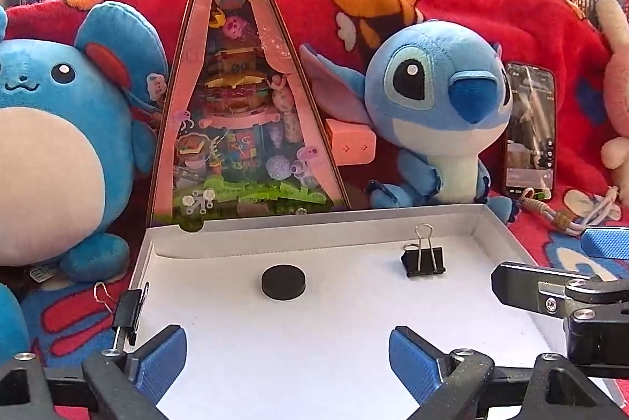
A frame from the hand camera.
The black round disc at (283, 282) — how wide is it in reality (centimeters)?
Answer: 3.4 centimeters.
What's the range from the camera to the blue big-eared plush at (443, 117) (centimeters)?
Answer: 29.5 centimeters.
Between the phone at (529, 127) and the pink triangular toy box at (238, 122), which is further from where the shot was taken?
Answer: The phone.
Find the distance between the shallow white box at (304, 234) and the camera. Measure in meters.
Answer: 0.332 meters.
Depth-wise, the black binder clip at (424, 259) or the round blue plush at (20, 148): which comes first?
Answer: The round blue plush.
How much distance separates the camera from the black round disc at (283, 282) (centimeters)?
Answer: 30.0 centimeters.
